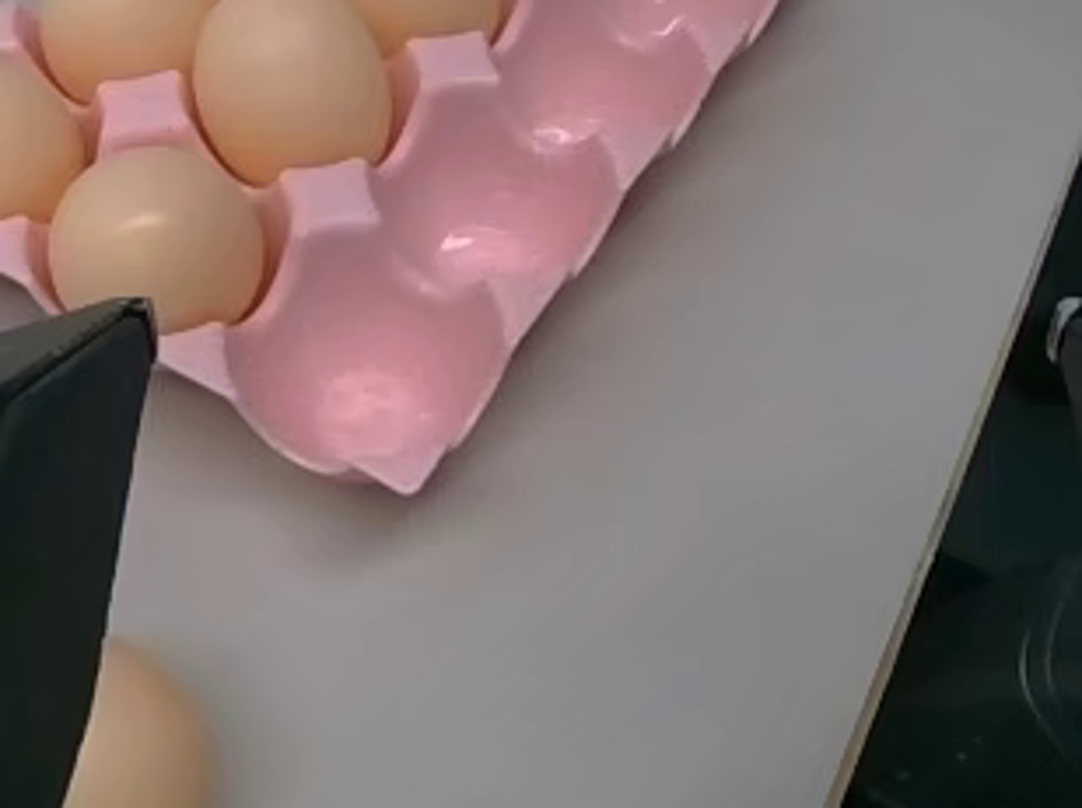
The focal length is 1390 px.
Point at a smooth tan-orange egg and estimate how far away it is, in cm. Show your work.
Position in the image: (152, 222)
Endpoints: (50, 239), (260, 239)
Size in pixels = 260 - 50 = 210 px
True size ≈ 3.6 cm
Depth = focal length × true size / size in pixels = 1390 × 3.6 / 210 = 23.8 cm
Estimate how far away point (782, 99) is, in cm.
34.6
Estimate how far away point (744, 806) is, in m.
0.221
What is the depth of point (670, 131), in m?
0.280
